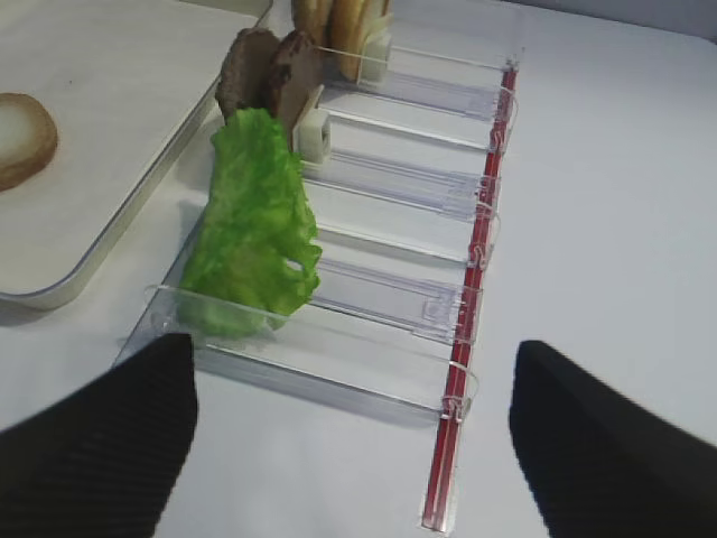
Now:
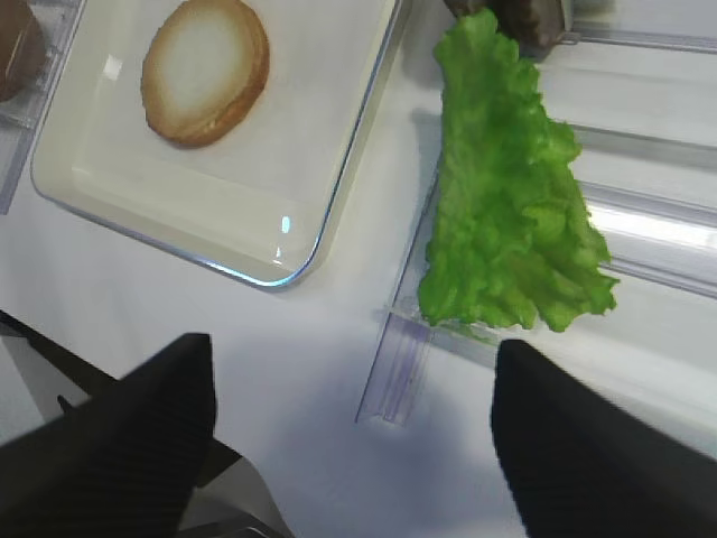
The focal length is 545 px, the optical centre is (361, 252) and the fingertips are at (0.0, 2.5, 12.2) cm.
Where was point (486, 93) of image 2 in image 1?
[248, 145]
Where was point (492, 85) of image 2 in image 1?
[252, 140]
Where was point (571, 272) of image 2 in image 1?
[293, 255]
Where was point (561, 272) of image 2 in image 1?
[288, 257]
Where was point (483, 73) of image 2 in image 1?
[246, 137]
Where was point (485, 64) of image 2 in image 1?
[248, 132]
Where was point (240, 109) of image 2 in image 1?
[17, 175]
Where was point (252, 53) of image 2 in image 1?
[44, 136]
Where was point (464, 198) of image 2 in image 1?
[225, 208]
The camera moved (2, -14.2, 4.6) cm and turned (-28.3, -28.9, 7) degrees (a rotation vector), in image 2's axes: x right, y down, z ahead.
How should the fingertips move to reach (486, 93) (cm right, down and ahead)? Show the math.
Same point in image 1: (248, 145)
Lens distortion: small
With the camera's turn undone = (248, 145) rotated by (28.3, 28.9, -7) degrees = (506, -206)
Shift in y = -206 - 93 = -299 px
Pixels from centre = -206 - 252 = -458 px
Depth = (focal length × move down - pixels from centre × move ahead) / shift = (545 × (-14.2) - (-458) × 4.6) / (-299) = (-7739 - (-2106.8)) / (-299) = -5632.2 / (-299) = 18.8 cm
Right of the camera = (x - centre x) × depth / focal length = (486 - 361) × 18.8 / 545 = 4.3 cm
Down from the camera = (y - centre y) × depth / focal length = (93 - 252) × 18.8 / 545 = -5.5 cm
From the fingertips = (right, down, depth) - fingertips = (4.3, -5.5, 18.8) - (0.0, 2.5, 12.2) = (4.3, -8.0, 6.6) cm
Would closing now pinch that exact spot? no
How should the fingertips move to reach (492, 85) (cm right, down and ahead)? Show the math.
Same point in image 1: (252, 140)
Lens distortion: small
With the camera's turn undone = (252, 140) rotated by (28.3, 28.9, -7) degrees = (510, -216)
Shift in y = -216 - 85 = -301 px
Pixels from centre = -216 - 252 = -468 px
Depth = (focal length × move down - pixels from centre × move ahead) / shift = (545 × (-14.2) - (-468) × 4.6) / (-301) = (-7739 - (-2152.8)) / (-301) = -5586.2 / (-301) = 18.6 cm
Right of the camera = (x - centre x) × depth / focal length = (492 - 361) × 18.6 / 545 = 4.5 cm
Down from the camera = (y - centre y) × depth / focal length = (85 - 252) × 18.6 / 545 = -5.7 cm
From the fingertips = (right, down, depth) - fingertips = (4.5, -5.7, 18.6) - (0.0, 2.5, 12.2) = (4.5, -8.2, 6.4) cm
Would closing now pinch that exact spot? no
